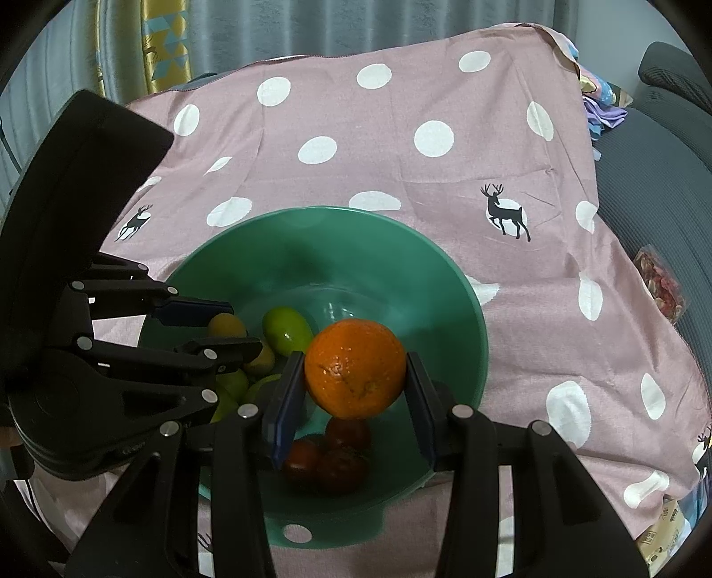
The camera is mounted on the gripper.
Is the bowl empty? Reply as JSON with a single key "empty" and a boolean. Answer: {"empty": false}
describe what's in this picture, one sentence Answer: A black gripper holds an orange over a green bowl of small green and red fruits, on a pink cloth with white dots and deer prints.
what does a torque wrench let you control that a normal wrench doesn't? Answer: How tightly a fastener is turned
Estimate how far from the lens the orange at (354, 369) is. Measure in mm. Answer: approx. 96 mm
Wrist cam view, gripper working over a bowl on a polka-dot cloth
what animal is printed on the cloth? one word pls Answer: Deer
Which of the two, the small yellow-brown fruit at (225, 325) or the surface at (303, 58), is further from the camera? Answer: the surface at (303, 58)
